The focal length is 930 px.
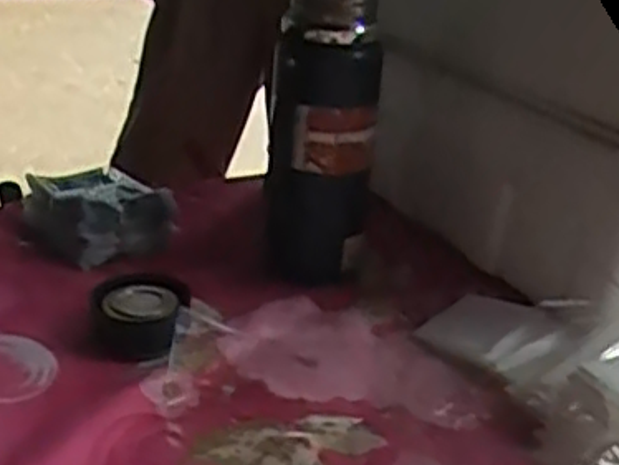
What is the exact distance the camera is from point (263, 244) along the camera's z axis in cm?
72.1

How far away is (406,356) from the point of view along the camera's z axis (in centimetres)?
63.0

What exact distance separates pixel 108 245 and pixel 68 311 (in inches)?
3.03

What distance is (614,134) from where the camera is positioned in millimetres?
619

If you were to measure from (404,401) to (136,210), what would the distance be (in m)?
0.246

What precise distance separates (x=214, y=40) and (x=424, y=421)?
26.57 inches

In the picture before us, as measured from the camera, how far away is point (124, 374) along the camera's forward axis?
58.3 centimetres

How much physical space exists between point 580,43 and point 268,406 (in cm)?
30.6

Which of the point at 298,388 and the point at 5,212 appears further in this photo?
the point at 5,212

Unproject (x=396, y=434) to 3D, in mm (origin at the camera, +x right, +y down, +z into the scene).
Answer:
(52, 121, 559)

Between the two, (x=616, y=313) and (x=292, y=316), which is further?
(x=292, y=316)

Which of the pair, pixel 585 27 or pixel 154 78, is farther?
pixel 154 78

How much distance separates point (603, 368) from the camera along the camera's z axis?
0.556 m

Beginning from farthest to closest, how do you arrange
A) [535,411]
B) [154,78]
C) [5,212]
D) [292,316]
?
[154,78] → [5,212] → [292,316] → [535,411]

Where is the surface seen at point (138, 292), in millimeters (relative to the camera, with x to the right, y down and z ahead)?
(-115, 40, 622)

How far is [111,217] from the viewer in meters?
0.693

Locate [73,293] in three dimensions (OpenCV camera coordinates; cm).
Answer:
(-16.4, 4.3, 64.5)

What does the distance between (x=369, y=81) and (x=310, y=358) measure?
191mm

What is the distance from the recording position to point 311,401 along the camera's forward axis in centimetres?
58.6

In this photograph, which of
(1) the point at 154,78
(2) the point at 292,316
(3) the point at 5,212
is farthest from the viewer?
(1) the point at 154,78

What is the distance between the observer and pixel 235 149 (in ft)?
4.076

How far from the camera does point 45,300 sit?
644mm

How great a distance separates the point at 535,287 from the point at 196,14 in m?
0.569
